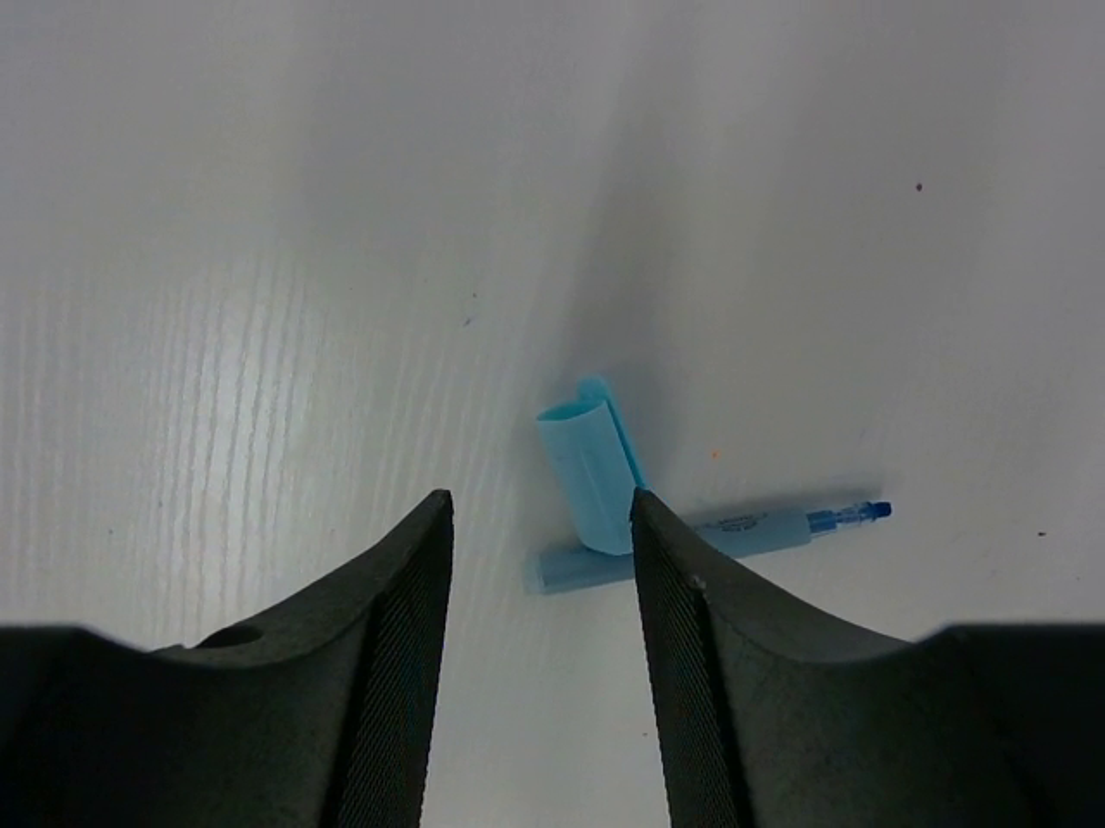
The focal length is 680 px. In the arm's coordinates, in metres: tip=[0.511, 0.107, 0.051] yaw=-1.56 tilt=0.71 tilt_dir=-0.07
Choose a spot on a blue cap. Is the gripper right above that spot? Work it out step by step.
Blue cap: at (584, 439)
Spot straight below the gripper: (531, 468)
Offset right in the image ≈ 0.013 m
Offset up in the image ≈ 0.011 m
Image right, in the arm's axes = (cos(yaw), sin(yaw)) = (cos(-1.56), sin(-1.56)) = (0.011, -1.000)
Image up, in the arm's axes = (-sin(yaw), cos(yaw)) = (1.000, 0.011)
Move = offset right · image right + offset up · image up = 0.013 · (0.011, -1.000) + 0.011 · (1.000, 0.011) = (0.011, -0.013) m
Goal = tip + move = (0.511, 0.107) + (0.011, -0.013) = (0.522, 0.094) m
Length of the move = √(0.011² + (-0.013)²) = 0.017 m
Lined up (within 0.02 m)? 0.017 < 0.02, so yes
